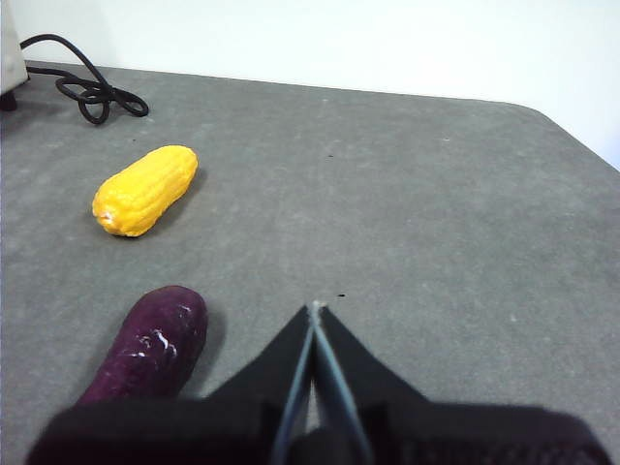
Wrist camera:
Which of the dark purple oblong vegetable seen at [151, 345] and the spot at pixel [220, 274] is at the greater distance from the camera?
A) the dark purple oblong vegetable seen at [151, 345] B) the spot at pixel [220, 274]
B
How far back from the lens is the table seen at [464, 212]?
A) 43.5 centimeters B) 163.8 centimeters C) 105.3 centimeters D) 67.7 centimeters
A
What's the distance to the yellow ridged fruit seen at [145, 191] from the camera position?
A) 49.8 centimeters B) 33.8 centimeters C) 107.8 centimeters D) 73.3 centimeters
B
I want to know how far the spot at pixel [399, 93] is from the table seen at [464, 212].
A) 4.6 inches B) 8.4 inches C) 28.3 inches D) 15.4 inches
D
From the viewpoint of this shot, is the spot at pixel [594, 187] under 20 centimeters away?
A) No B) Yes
A
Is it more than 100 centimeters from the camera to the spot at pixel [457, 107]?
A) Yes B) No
B
